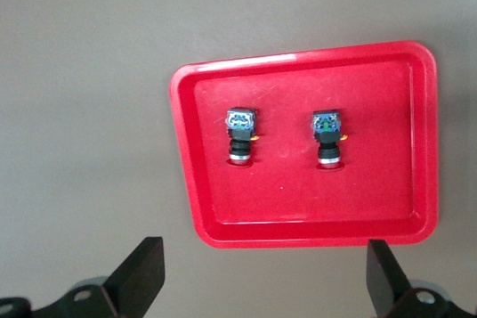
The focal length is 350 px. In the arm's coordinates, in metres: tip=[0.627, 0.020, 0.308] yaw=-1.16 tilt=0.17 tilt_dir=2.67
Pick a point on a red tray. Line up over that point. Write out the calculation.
Red tray: pixel (281, 201)
Where the gripper would land: (310, 130)
Error right in the picture ≈ -0.043 m
Error up in the picture ≈ -0.106 m
Picture right, in the arm's axes = (cos(yaw), sin(yaw)) = (cos(-1.16), sin(-1.16)) = (0.399, -0.917)
Picture up, in the arm's axes = (-sin(yaw), cos(yaw)) = (0.917, 0.399)
Move = error right * picture right + error up * picture up = -0.043 * (0.399, -0.917) + (-0.106) * (0.917, 0.399) = (-0.114, -0.003) m
Target = tip + move = (0.627, 0.020) + (-0.114, -0.003) = (0.513, 0.017) m
Distance to move = sqrt((-0.114)^2 + (-0.003)^2) = 0.114 m
Lined up already (within 0.02 m)? 0.114 >= 0.02, so no
